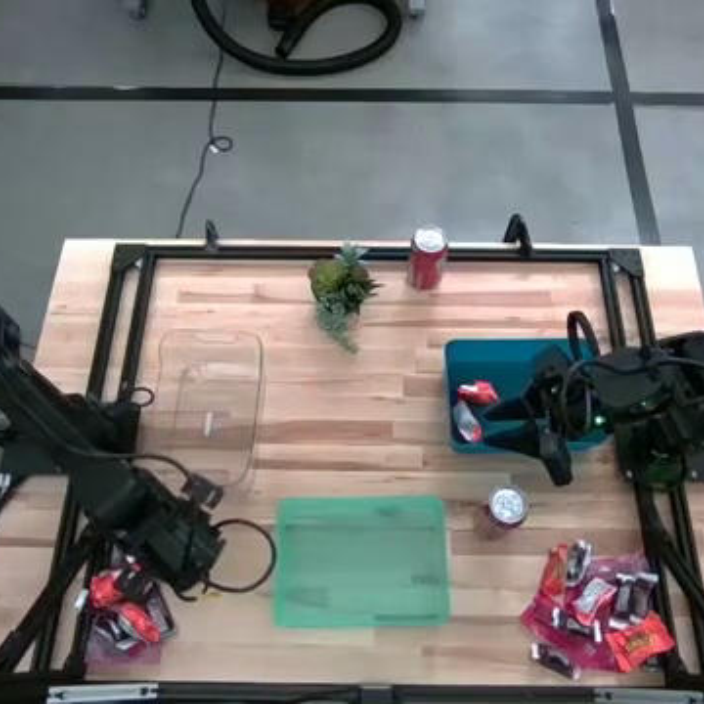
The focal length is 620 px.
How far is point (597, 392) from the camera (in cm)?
68.7
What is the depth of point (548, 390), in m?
0.66
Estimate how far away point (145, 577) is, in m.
0.82
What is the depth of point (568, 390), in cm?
65.6
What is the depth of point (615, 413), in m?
0.68
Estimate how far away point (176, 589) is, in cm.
73.0
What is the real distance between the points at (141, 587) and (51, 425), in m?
0.27
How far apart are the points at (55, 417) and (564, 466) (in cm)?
54.7
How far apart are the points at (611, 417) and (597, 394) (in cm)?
3.1
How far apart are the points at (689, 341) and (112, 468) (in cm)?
64.1
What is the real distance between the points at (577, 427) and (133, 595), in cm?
59.7
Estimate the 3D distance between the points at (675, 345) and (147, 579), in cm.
70.9
